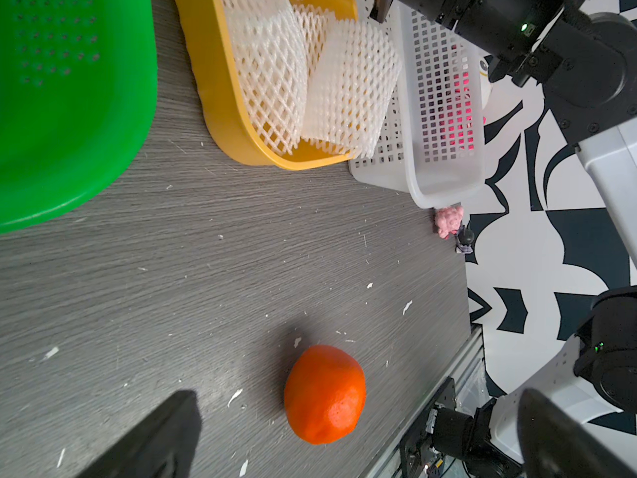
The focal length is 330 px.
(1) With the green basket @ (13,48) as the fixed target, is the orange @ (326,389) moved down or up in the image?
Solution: up
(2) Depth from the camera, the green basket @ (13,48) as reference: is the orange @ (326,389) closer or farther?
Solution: farther
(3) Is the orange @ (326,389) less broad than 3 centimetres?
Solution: No
